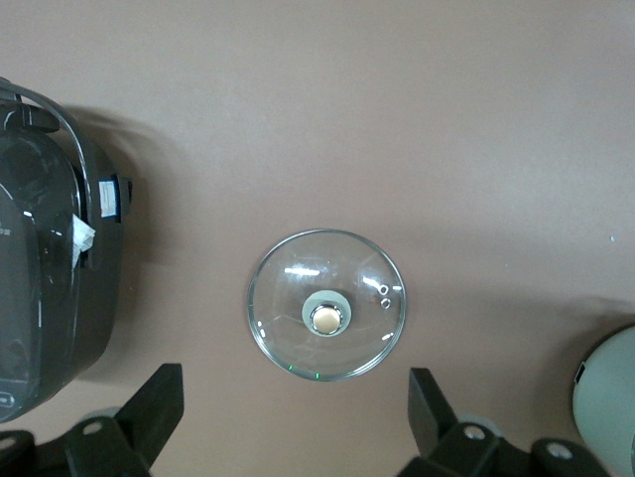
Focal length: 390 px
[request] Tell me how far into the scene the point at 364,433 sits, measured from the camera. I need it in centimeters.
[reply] 62.7 cm
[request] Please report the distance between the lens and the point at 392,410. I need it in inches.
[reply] 24.4 in
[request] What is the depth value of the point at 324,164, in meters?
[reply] 0.557 m
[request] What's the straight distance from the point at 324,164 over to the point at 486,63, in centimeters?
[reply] 26.5 cm
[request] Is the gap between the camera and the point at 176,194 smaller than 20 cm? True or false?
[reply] false
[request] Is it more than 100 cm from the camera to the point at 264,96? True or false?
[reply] false
